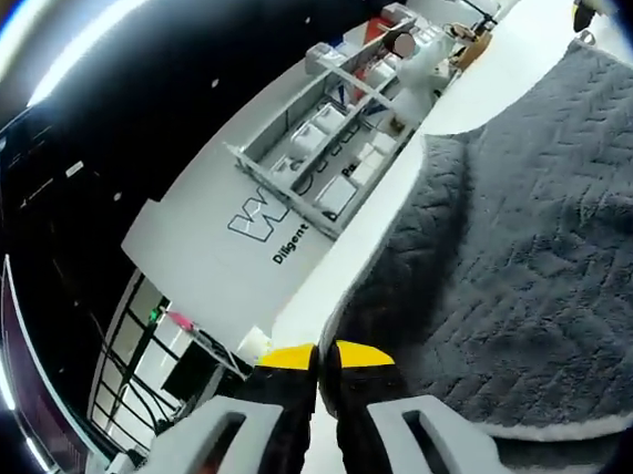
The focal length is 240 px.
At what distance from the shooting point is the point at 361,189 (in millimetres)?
2207

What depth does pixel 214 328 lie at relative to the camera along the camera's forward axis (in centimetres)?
223.0

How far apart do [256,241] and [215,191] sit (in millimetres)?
785

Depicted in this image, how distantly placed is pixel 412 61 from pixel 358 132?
1686 millimetres

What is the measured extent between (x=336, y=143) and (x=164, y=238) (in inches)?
92.94

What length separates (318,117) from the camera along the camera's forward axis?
211.0cm

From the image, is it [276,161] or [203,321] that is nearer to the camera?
[203,321]

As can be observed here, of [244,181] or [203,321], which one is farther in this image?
[244,181]

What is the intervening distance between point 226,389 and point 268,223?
1962 millimetres

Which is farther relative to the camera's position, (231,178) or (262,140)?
(231,178)

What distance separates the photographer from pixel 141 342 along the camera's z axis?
261.1 centimetres

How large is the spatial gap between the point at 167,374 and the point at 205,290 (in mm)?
1913

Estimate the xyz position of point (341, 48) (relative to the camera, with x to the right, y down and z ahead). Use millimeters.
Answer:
(324, -2508, 2363)

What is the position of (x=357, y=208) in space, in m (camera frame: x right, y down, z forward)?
(0.468, -0.324, 2.652)

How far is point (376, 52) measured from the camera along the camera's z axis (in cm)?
277.6

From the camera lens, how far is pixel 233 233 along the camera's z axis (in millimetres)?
2513

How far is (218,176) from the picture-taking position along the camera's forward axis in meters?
2.561

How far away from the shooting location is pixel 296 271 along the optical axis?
8.480 feet

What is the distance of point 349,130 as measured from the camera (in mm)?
2810

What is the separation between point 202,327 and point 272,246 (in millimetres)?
1201

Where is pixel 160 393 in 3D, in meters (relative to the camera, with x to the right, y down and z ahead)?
(-2.566, 2.539, 2.541)
